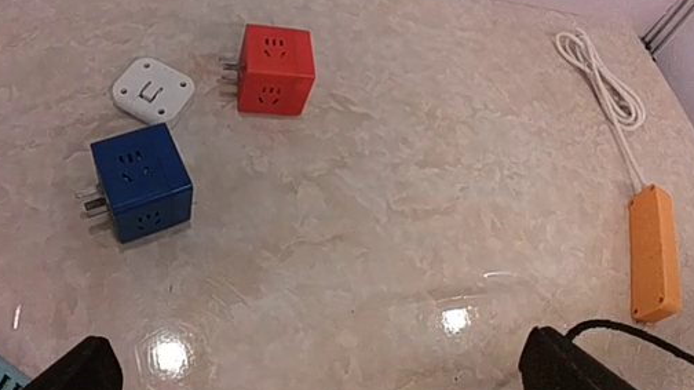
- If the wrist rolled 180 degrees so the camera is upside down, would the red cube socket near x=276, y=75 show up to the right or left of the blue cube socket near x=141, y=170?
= left
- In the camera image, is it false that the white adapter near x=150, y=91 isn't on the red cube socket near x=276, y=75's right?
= no
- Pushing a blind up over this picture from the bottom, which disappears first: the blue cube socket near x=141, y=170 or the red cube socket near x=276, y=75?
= the blue cube socket
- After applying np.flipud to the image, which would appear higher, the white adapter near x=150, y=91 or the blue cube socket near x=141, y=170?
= the blue cube socket
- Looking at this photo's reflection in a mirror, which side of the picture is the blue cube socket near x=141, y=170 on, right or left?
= right
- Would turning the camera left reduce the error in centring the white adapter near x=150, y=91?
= yes
